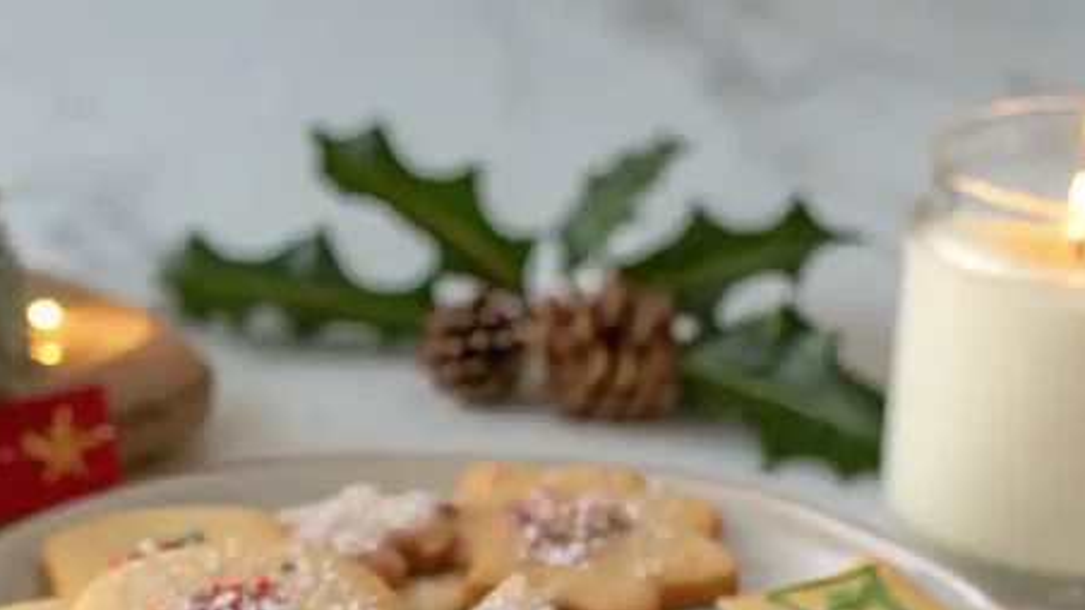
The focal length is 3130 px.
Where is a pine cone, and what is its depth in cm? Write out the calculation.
Location: (610, 354)
Endpoints: (534, 318), (678, 385)
Apparent size = √((678 − 534)² + (385 − 318)²) = 159 px
Real size ≈ 3.8 cm
Depth = focal length × real size / apparent size = 3130 × 3.8 / 159 = 74.8 cm
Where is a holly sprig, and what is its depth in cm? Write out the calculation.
Location: (495, 255)
Endpoints: (193, 234), (877, 392)
Apparent size = √((877 − 193)² + (392 − 234)²) = 702 px
Real size ≈ 16.9 cm
Depth = focal length × real size / apparent size = 3130 × 16.9 / 702 = 75.4 cm
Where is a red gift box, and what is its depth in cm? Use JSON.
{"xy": [42, 452], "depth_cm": 67.6}
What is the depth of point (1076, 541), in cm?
65.9
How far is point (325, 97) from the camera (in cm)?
92.6
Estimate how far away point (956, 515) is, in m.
0.672
